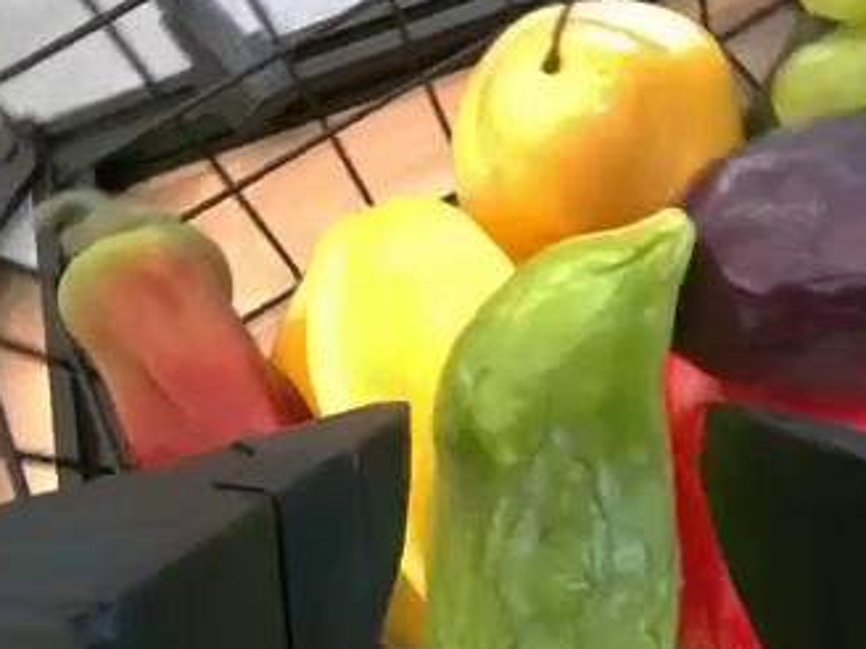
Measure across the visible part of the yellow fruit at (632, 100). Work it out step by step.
Actual size ≈ 6.0 cm
Opposite edges: (454, 161), (729, 67)
Apparent size = √((729 - 454)² + (161 - 67)²) = 291 px
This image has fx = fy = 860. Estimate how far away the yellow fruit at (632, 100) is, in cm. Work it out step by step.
Distance = focal length · actual size / apparent size = 860 · 6.0 / 291 = 17.7 cm
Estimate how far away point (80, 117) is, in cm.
27.0
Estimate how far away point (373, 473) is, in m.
0.09
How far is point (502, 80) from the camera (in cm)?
17.4
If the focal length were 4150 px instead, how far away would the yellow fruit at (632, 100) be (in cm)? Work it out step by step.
Distance = focal length · actual size / apparent size = 4150 · 6.0 / 291 = 85.6 cm
